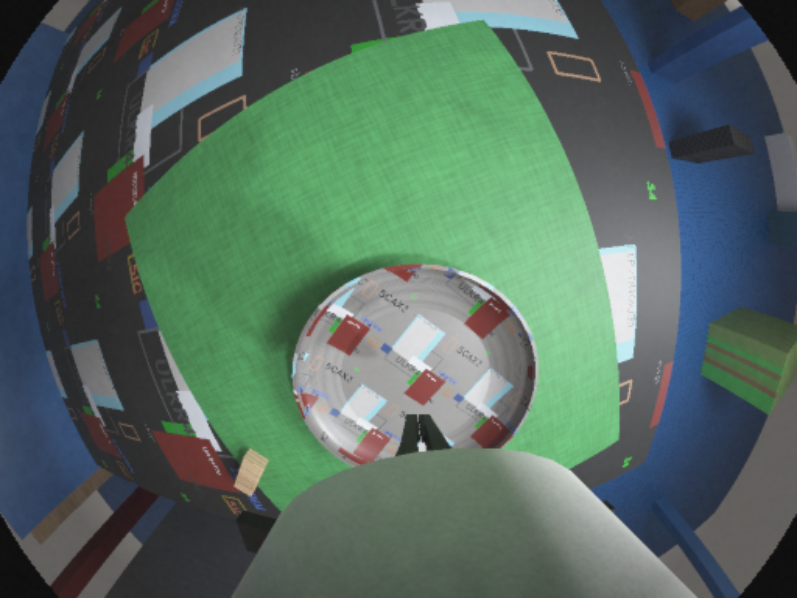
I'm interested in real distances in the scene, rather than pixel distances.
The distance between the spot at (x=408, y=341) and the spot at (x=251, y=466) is 214 mm.
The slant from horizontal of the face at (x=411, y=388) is 0°.
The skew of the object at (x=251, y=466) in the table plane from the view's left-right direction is 60°.
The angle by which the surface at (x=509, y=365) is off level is 22°.
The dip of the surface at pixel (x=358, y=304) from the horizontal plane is 22°.
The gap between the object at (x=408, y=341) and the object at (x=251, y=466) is 93 mm.
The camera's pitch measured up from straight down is 11°.
